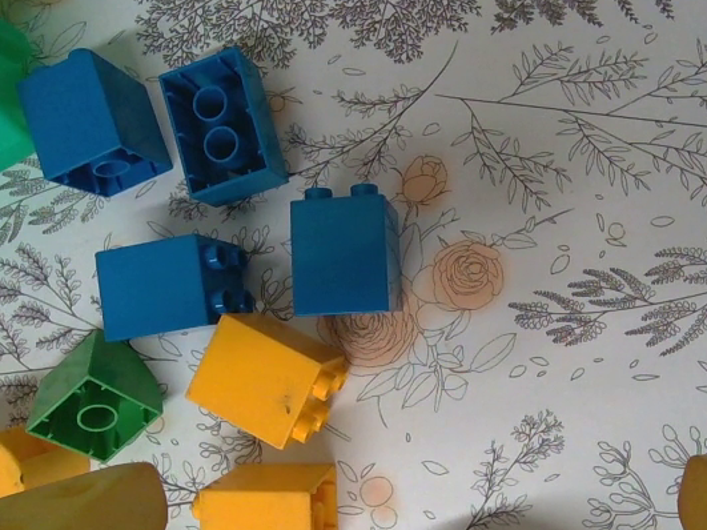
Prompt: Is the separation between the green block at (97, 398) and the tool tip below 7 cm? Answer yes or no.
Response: no

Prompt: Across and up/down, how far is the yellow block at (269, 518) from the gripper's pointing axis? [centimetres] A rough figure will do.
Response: 5 cm left; 7 cm down

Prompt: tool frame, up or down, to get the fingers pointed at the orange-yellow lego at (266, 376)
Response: down

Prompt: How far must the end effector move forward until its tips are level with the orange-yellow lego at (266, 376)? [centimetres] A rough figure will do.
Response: 7 cm

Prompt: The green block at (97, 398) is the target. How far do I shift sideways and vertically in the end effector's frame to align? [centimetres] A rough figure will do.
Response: 12 cm left; 4 cm down

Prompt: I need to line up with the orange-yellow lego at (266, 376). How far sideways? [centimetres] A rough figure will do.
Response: 5 cm left

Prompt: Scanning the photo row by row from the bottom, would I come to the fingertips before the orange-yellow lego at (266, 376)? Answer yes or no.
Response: yes

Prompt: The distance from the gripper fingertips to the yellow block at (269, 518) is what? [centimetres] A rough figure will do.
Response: 10 cm

